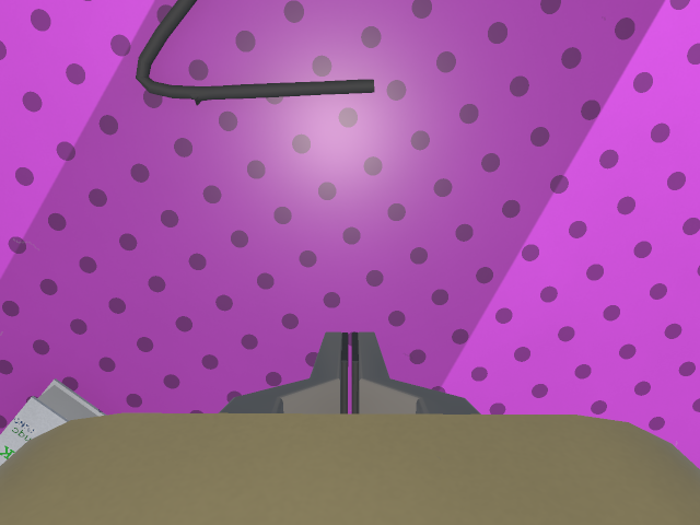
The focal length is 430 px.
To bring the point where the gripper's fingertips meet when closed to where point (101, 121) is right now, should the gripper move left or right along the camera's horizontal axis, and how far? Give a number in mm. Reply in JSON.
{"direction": "left", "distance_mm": 91}

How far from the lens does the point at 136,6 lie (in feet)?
0.487

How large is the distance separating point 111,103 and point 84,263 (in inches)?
2.48

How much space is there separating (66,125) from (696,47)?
0.227 metres

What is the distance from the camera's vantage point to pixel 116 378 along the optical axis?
0.186 metres

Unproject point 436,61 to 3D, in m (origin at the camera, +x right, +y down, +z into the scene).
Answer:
(0.031, -0.071, 0.153)

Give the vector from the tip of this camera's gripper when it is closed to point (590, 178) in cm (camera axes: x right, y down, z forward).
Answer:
(9.1, -6.0, 5.0)

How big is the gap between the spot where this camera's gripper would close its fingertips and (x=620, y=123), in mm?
134

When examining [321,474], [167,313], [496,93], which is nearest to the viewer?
[321,474]

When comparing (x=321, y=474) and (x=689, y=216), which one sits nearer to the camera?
(x=321, y=474)

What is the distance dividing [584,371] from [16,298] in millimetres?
238

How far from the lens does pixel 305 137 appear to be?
0.523 feet

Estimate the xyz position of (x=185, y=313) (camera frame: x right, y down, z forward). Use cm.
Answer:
(-6.8, 2.1, 17.8)

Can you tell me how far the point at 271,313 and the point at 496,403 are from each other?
0.342 feet

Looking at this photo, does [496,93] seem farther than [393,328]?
No

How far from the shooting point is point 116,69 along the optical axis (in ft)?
0.504

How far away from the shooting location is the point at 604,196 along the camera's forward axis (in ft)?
0.540

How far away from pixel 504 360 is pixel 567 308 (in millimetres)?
33

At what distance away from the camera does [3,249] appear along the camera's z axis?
0.171 meters

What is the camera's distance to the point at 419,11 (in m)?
0.149

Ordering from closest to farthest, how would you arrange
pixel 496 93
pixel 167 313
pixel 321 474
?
pixel 321 474, pixel 496 93, pixel 167 313

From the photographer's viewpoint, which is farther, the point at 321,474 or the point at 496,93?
the point at 496,93

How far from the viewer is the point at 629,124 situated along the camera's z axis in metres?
0.158

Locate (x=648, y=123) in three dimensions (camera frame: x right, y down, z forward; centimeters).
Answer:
(10.9, -5.1, 15.8)

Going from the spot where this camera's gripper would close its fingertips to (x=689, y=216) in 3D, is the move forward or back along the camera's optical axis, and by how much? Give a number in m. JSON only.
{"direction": "forward", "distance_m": 0.053}

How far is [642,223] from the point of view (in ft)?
0.549

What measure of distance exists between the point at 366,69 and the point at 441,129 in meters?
0.034
